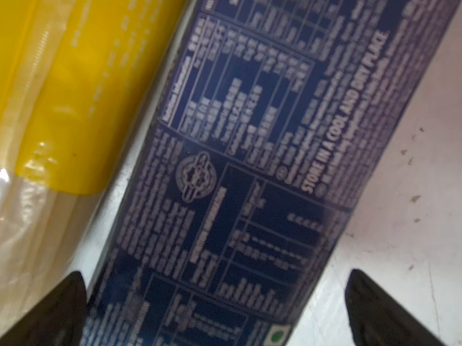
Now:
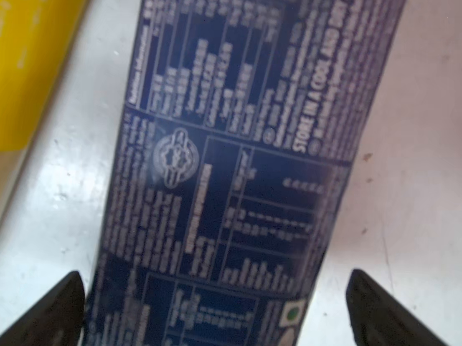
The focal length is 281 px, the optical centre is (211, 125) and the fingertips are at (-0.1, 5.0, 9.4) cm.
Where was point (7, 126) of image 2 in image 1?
[96, 173]
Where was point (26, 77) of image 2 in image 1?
[114, 131]
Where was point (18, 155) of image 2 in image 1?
[100, 194]
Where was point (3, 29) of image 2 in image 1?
[102, 94]
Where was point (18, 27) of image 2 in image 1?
[113, 91]
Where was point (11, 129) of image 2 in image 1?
[99, 175]
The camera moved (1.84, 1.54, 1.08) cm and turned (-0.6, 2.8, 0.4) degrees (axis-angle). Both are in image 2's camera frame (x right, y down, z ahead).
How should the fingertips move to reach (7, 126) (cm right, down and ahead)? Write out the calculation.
Same point in image 1: (96, 173)
Lens distortion: small
Corrected for the turn = (96, 173) rotated by (0.6, -2.8, -0.4) degrees = (80, 172)
Shift in x = 80 - 7 = 73 px
Pixels from centre = 80 - 211 = -131 px
Depth = (focal length · move right - pixels from centre · move ahead) / shift = (281 · 1.84 - (-131) · 1.08) / 73 = (517.04 - (-141.48)) / 73 = 658.52 / 73 = 9.0 cm
Right of the camera = (x - centre x) · depth / focal length = (7 - 211) · 9.0 / 281 = -6.5 cm
Down from the camera = (y - centre y) · depth / focal length = (126 - 125) · 9.0 / 281 = 0.0 cm
Offset = (right, down, depth) - fingertips = (-6.5, 0.0, 9.0) - (-0.1, 5.0, 9.4) = (-6.4, -5.0, -0.4) cm
Would closing now pinch that exact spot? no
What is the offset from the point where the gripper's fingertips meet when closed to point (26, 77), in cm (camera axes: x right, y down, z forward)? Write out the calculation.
Same point in image 1: (114, 131)
Lens distortion: small
Corrected for the turn = (114, 131) rotated by (0.6, -2.8, -0.4) degrees = (98, 129)
Shift in x = 98 - 26 = 72 px
Pixels from centre = 98 - 211 = -113 px
Depth = (focal length · move right - pixels from centre · move ahead) / shift = (281 · 1.84 - (-113) · 1.08) / 72 = (517.04 - (-122.04)) / 72 = 639.08 / 72 = 8.9 cm
Right of the camera = (x - centre x) · depth / focal length = (26 - 211) · 8.9 / 281 = -5.9 cm
Down from the camera = (y - centre y) · depth / focal length = (77 - 125) · 8.9 / 281 = -1.5 cm
Offset = (right, down, depth) - fingertips = (-5.9, -1.5, 8.9) - (-0.1, 5.0, 9.4) = (-5.8, -6.5, -0.5) cm
Would closing now pinch that exact spot? no
